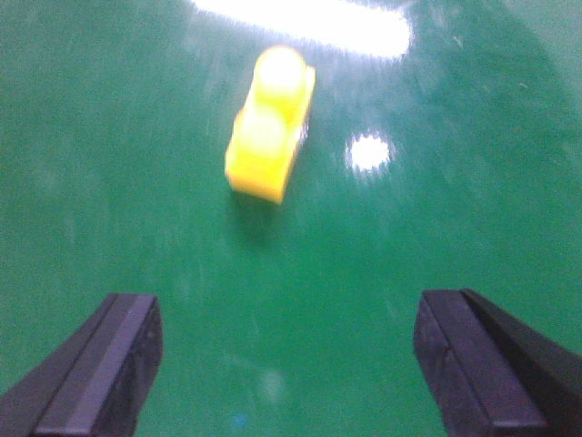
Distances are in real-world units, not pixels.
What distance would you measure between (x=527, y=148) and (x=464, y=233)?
0.067m

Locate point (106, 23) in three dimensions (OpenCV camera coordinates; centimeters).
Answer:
(-11.5, -11.4, 28.6)

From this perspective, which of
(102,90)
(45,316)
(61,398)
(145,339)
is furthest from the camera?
(102,90)

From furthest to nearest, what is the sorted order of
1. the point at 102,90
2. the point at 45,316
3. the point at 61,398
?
the point at 102,90 → the point at 45,316 → the point at 61,398

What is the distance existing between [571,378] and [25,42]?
32.2 centimetres

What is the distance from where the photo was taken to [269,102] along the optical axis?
22.6 centimetres

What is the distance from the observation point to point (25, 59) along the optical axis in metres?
0.279

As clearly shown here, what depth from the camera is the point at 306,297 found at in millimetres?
258

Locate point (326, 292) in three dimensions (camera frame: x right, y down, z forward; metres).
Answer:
(0.021, 0.051, 0.259)

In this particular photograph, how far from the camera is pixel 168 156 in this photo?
269mm

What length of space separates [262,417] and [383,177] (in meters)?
0.152

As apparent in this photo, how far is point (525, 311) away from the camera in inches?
10.19

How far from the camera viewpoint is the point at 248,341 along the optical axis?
0.832 feet

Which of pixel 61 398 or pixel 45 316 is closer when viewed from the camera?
pixel 61 398

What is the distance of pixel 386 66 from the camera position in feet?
0.935

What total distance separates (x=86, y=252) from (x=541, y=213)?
0.868 feet

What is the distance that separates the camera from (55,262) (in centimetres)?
25.6

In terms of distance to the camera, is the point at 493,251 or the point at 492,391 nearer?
the point at 492,391

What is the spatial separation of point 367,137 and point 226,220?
9.9 cm

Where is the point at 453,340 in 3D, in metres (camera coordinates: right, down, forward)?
(0.033, 0.028, 0.093)

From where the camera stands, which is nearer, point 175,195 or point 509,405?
point 509,405

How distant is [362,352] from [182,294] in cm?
10.6

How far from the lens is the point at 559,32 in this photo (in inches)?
11.49
